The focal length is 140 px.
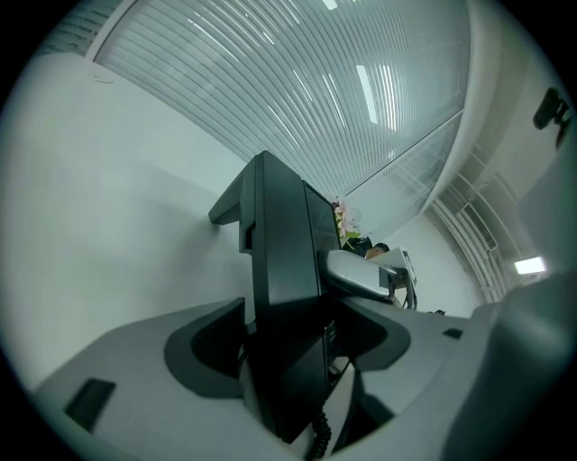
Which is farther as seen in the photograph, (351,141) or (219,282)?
(351,141)

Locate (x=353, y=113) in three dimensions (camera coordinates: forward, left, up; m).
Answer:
(0.376, -0.241, 0.429)

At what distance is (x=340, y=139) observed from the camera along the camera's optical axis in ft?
1.487

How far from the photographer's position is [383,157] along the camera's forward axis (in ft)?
1.925

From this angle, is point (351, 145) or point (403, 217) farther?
point (403, 217)

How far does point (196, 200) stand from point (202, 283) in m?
0.126

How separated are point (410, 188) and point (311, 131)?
123.2 cm

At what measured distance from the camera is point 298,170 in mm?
522

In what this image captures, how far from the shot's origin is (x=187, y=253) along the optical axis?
14.6 cm

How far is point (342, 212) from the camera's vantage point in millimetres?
371

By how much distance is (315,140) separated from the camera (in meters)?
0.436

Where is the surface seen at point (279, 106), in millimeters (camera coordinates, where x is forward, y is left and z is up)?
(308, 25, 357)

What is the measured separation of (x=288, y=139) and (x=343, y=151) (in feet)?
0.841

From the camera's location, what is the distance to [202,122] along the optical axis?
0.268 meters

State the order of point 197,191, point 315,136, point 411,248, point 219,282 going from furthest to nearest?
point 411,248
point 315,136
point 197,191
point 219,282

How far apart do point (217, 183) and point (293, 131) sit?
1.015 feet

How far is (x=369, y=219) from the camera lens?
3.819 feet

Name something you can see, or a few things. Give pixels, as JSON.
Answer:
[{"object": "coiled cord", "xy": [320, 437]}, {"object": "black telephone", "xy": [283, 262]}]
